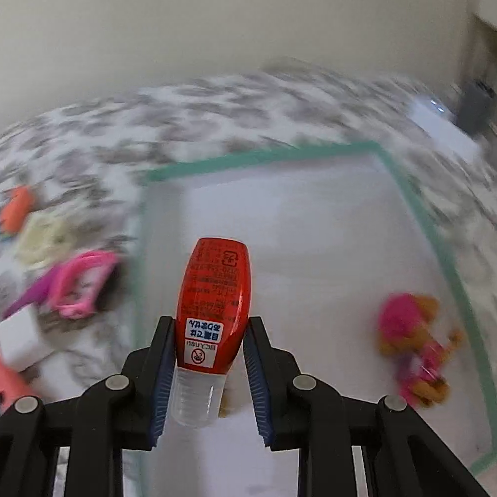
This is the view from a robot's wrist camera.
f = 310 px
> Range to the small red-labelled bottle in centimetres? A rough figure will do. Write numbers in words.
Eleven centimetres
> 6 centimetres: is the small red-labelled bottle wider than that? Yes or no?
No
